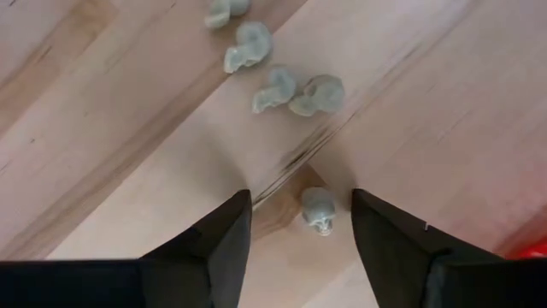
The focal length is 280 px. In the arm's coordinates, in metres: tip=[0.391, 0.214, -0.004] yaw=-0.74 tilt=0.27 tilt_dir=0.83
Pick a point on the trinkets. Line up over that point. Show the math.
Trinkets: at (318, 210)
Going straight down, the gripper lands at: (305, 200)
Error right in the picture ≈ 0.004 m
Error up in the picture ≈ -0.002 m
Picture right, in the arm's axes = (cos(yaw), sin(yaw)) = (cos(-0.74), sin(-0.74)) = (0.738, -0.674)
Picture up, in the arm's axes = (-sin(yaw), cos(yaw)) = (0.674, 0.738)
Move = error right * picture right + error up * picture up = 0.004 * (0.738, -0.674) + (-0.002) * (0.674, 0.738) = (0.002, -0.004) m
Target = tip + move = (0.391, 0.214) + (0.002, -0.004) = (0.393, 0.210) m
Length of the move = sqrt(0.002^2 + (-0.004)^2) = 0.004 m
Lined up before the move (within 0.02 m)? 0.004 < 0.02, so yes
